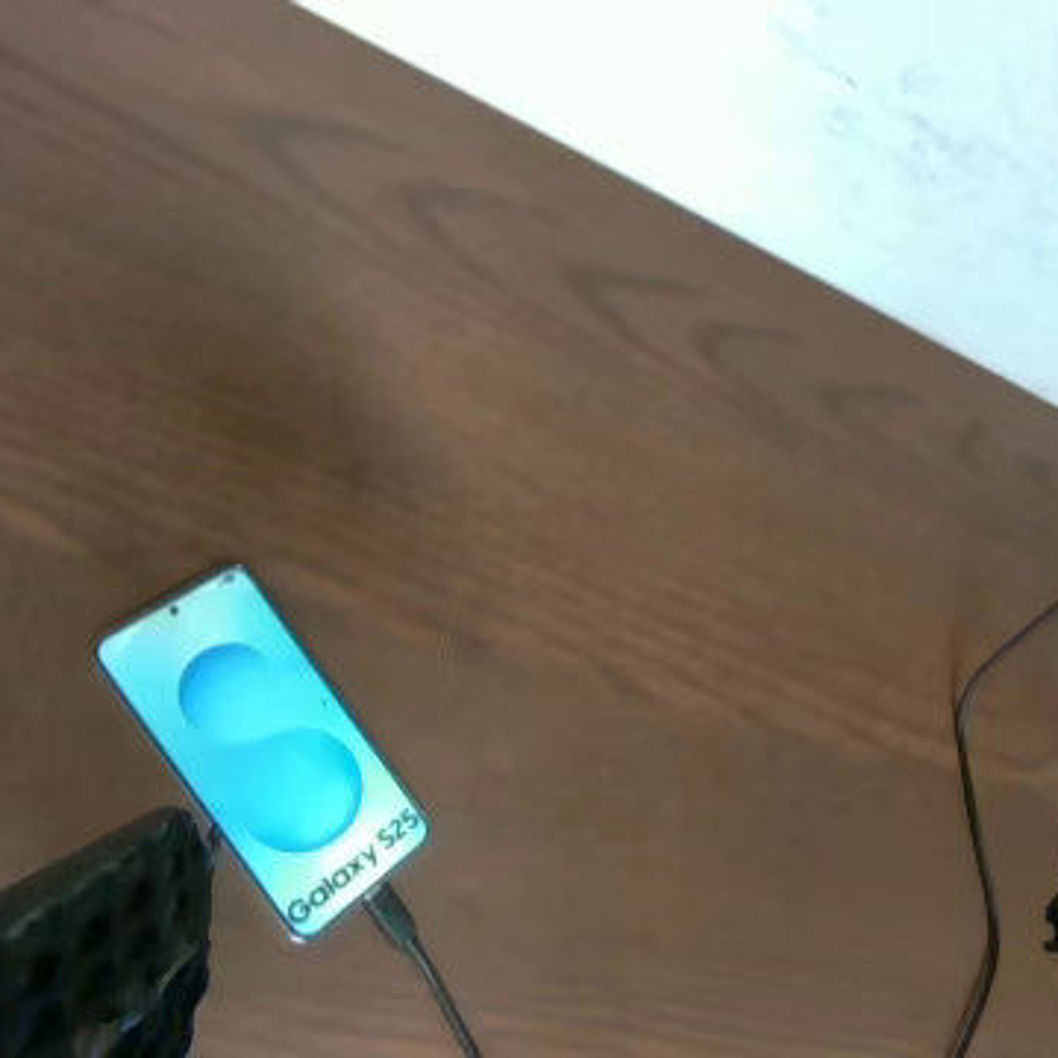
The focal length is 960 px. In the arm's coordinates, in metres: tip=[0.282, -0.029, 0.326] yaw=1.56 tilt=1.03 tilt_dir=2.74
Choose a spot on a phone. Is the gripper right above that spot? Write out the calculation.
Phone: pixel (224, 689)
Spot straight below the gripper: (146, 955)
Error right in the image ≈ 0.007 m
Error up in the image ≈ 0.100 m
Image right, in the arm's axes = (cos(yaw), sin(yaw)) = (cos(1.56), sin(1.56)) = (0.011, 1.000)
Image up, in the arm's axes = (-sin(yaw), cos(yaw)) = (-1.000, 0.011)
Move = error right × image right + error up × image up = 0.007 × (0.011, 1.000) + 0.100 × (-1.000, 0.011) = (-0.100, 0.008) m
New position = tip + move = (0.282, -0.029) + (-0.100, 0.008) = (0.182, -0.021) m
Distance to move = √((-0.100)² + 0.008²) = 0.100 m
Lined up (within 0.02 m)? 0.100 ≥ 0.02, so no
